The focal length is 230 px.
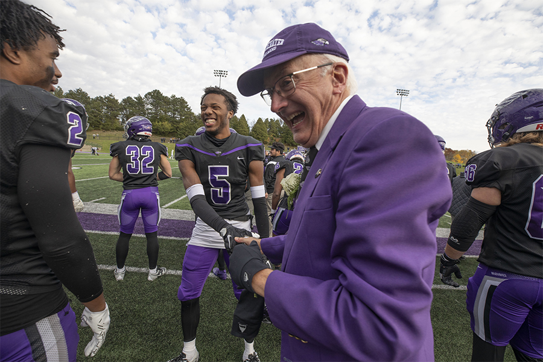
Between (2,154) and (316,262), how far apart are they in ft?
4.80

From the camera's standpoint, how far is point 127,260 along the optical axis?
4.60m

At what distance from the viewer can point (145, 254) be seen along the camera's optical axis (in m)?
4.87

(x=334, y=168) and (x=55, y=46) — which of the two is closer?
(x=334, y=168)

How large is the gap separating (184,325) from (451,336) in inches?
138

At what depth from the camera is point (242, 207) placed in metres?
3.03

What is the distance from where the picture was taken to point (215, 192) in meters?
2.88

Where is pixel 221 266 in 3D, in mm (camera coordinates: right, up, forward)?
(-951, -1642, 4422)

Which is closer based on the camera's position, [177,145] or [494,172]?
[494,172]

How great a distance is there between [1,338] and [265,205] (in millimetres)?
2377

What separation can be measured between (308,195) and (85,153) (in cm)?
4056

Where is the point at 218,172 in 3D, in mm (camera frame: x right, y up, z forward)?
(-648, 100, 2842)

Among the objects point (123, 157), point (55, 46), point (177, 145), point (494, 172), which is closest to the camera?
point (55, 46)

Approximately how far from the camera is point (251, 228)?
3.29 metres

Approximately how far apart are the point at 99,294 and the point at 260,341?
7.27 feet

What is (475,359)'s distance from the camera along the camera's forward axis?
2.04 m

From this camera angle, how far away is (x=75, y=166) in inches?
639

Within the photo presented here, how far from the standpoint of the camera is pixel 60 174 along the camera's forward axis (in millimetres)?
1163

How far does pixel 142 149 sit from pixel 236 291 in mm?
3106

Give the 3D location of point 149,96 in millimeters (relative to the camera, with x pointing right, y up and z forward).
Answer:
(-37513, 26157, 71438)

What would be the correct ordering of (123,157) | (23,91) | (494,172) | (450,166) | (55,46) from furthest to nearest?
(450,166) → (123,157) → (494,172) → (55,46) → (23,91)

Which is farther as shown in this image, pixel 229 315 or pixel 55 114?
pixel 229 315

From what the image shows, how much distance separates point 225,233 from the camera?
2.15m
